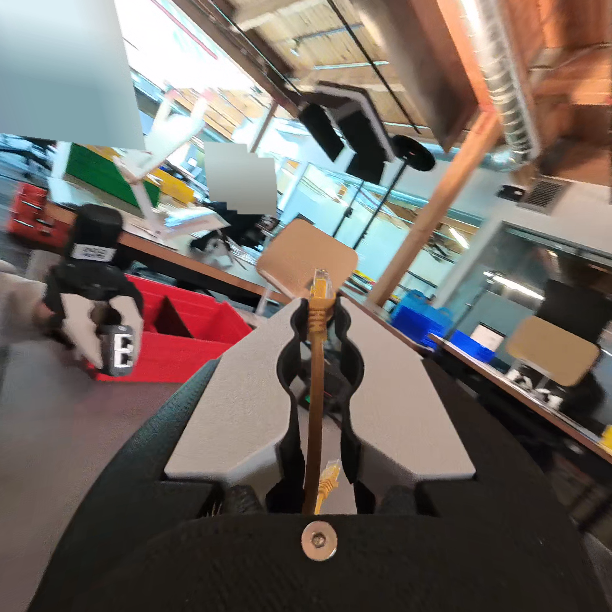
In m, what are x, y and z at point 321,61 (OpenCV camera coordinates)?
(0.268, -3.852, 5.234)

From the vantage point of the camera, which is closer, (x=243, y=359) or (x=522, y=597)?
(x=522, y=597)

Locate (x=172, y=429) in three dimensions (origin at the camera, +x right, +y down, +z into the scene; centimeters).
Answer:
(-3.2, 3.0, 7.3)

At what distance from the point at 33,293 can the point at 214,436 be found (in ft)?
1.49

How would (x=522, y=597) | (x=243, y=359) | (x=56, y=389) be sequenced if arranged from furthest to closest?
(x=56, y=389)
(x=243, y=359)
(x=522, y=597)

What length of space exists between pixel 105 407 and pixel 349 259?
2.258 feet

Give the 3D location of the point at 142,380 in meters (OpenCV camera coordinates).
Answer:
(-0.267, 0.127, 0.514)

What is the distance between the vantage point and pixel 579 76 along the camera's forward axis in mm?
2555

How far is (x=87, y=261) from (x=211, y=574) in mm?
456

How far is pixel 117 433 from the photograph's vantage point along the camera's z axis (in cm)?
40.5

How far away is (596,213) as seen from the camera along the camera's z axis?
10.587 feet

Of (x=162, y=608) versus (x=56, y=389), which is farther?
(x=56, y=389)

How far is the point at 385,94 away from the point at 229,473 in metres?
5.82

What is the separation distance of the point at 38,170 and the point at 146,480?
497.2 centimetres

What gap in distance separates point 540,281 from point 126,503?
4.51 meters

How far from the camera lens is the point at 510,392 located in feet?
4.89

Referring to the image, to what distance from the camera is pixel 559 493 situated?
283.1 cm

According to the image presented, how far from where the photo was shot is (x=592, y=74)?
2488 millimetres

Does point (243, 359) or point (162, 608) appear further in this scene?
point (243, 359)

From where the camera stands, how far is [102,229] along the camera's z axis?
37.2cm

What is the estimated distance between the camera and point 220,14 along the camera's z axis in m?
4.99

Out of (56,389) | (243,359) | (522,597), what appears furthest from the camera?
(56,389)

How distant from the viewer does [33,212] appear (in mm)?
2179
